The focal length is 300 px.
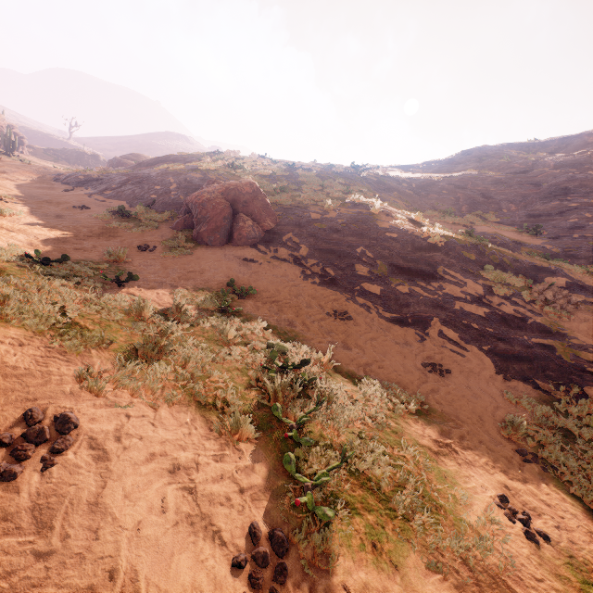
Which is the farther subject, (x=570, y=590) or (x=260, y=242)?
(x=260, y=242)

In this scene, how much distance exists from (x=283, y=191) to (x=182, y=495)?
17181mm

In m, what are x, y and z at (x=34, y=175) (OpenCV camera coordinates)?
(-18.41, -8.51, 20.86)

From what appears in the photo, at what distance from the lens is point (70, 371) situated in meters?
3.39

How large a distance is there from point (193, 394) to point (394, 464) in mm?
2679

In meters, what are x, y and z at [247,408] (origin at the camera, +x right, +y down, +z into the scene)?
(-0.64, 1.47, 3.90)

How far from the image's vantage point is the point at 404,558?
8.52 feet

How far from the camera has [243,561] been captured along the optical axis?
2.18m

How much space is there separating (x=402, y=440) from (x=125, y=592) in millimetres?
3254

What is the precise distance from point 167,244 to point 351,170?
1762 cm

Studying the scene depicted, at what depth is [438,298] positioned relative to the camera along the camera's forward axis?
9.34m

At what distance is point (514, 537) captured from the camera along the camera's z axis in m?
3.15

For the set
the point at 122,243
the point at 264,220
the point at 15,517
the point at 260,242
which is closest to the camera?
the point at 15,517

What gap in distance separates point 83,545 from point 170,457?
872mm

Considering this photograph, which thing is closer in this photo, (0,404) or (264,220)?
(0,404)

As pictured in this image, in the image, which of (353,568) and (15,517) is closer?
(15,517)

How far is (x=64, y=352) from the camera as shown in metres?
3.67

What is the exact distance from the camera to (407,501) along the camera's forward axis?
313 cm

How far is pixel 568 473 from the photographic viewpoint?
14.6 feet

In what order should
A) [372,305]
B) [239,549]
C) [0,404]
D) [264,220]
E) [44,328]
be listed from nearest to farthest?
[239,549]
[0,404]
[44,328]
[372,305]
[264,220]

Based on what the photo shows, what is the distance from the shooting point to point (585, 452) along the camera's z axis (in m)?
5.13

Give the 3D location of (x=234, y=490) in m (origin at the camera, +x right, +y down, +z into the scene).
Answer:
(-0.57, 1.79, 2.73)

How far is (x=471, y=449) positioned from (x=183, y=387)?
4.33 metres
